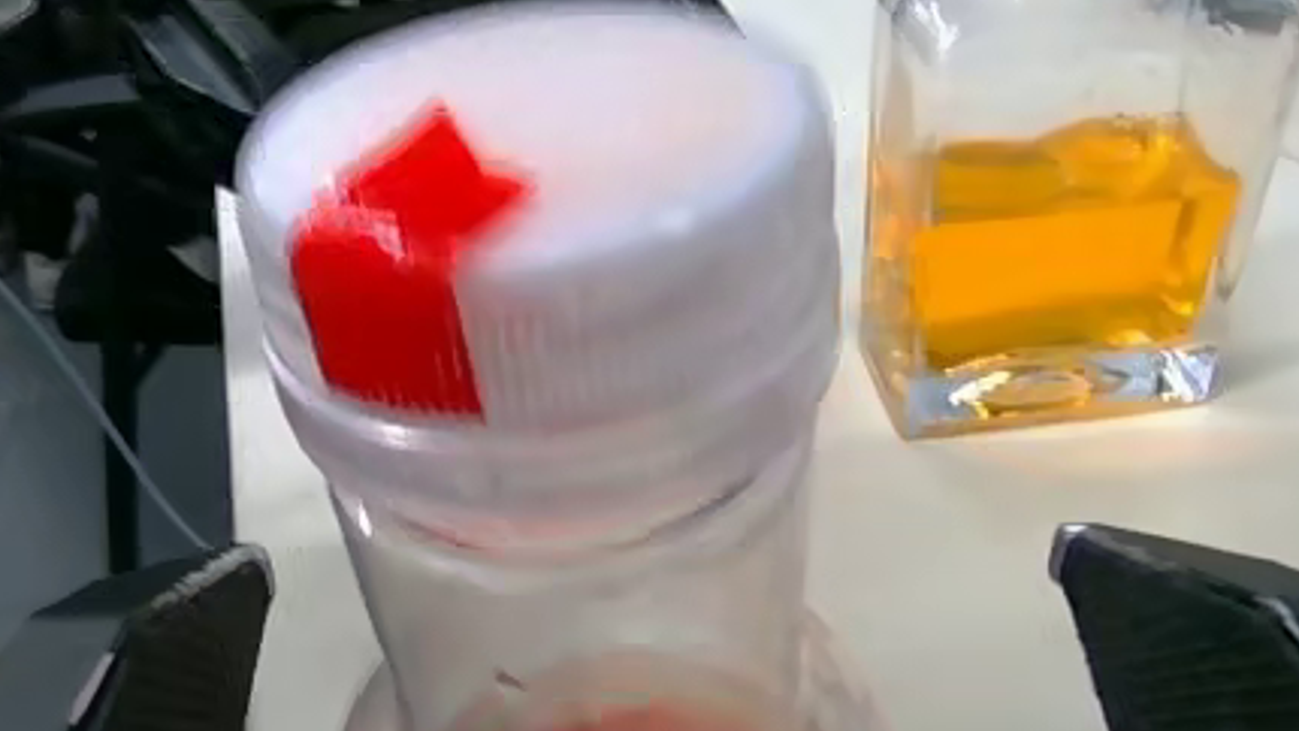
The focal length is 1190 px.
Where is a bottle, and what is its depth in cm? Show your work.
Location: (1092, 77)
Opposite edges: (874, 133), (1269, 165)
Size in pixels = √((1269 - 874)² + (165 - 133)²) = 396 px
Real size ≈ 9.8 cm
Depth = focal length × real size / size in pixels = 1190 × 9.8 / 396 = 29.4 cm
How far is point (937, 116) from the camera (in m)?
0.295
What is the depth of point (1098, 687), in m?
0.099
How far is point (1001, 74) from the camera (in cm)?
28.9
